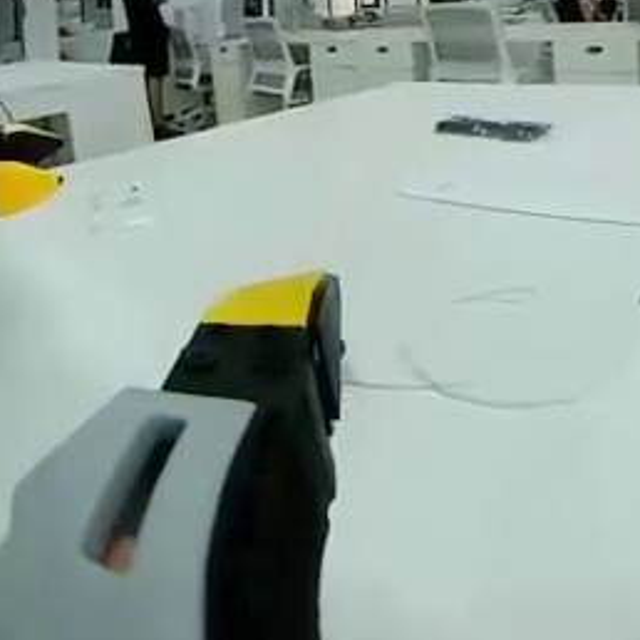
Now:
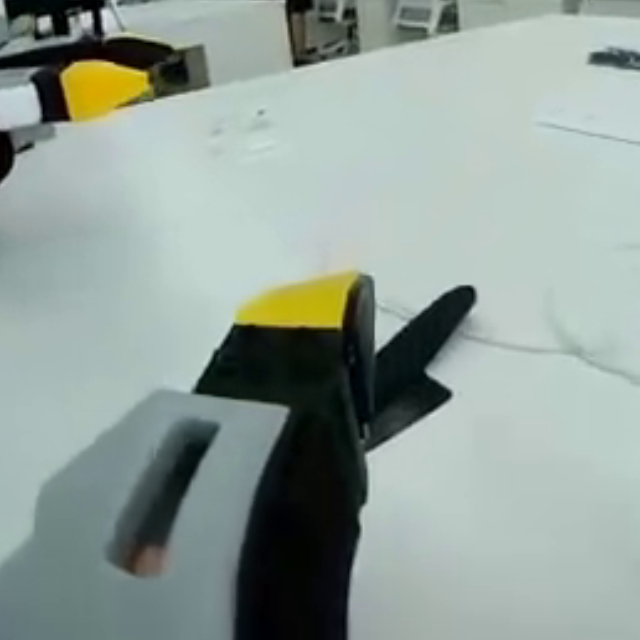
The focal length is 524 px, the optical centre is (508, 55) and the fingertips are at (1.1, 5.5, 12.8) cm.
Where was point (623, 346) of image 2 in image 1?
[479, 381]
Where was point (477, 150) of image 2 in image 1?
[335, 220]
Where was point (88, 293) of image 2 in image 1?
[3, 364]
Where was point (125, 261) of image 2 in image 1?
[31, 333]
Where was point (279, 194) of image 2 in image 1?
[160, 268]
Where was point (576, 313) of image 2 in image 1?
[430, 355]
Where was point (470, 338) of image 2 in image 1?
[345, 381]
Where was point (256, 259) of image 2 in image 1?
[141, 326]
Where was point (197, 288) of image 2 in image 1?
[91, 352]
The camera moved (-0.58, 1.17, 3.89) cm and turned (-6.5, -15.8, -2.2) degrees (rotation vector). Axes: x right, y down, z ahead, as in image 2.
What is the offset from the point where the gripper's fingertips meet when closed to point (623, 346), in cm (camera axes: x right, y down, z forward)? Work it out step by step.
In image 1: (479, 381)
Lens distortion: too large to triangulate
Depth ≈ 17.3 cm
Right of the camera ≈ 4.4 cm
Down from the camera ≈ 11.0 cm
Offset = (right, down, depth) - fingertips = (4.4, 11.0, 17.3) - (1.1, 5.5, 12.8) = (3.3, 5.5, 4.5) cm
Is that point where the fingertips would close? no
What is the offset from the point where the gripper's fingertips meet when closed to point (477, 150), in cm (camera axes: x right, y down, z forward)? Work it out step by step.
In image 1: (335, 220)
Lens distortion: too large to triangulate
Depth ≈ 38.8 cm
Right of the camera = (x - centre x) * depth / focal length = (477 - 508) * 38.8 / 524 = -2.3 cm
Down from the camera = (y - centre y) * depth / focal length = (150 - 55) * 38.8 / 524 = 7.0 cm
Offset = (right, down, depth) - fingertips = (-2.3, 7.0, 38.8) - (1.1, 5.5, 12.8) = (-3.4, 1.5, 26.0) cm
Is that point where the fingertips would close? no
